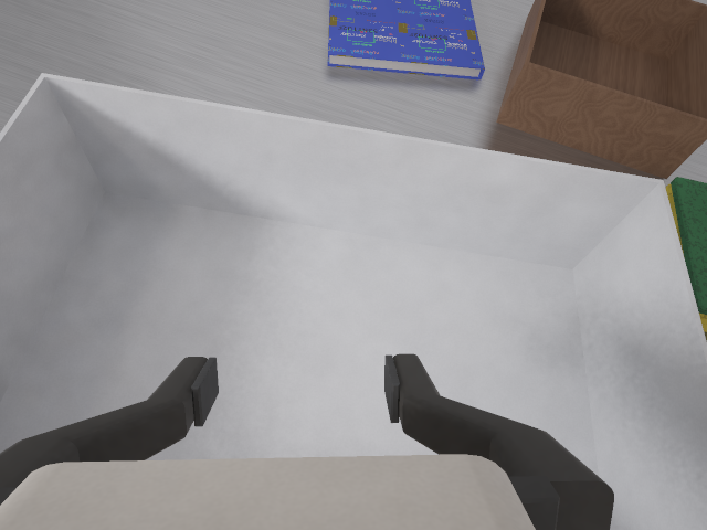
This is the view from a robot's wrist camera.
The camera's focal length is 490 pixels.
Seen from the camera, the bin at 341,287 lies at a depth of 0.268 m.
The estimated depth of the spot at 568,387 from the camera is 0.253 m.
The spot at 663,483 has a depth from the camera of 0.190 m.
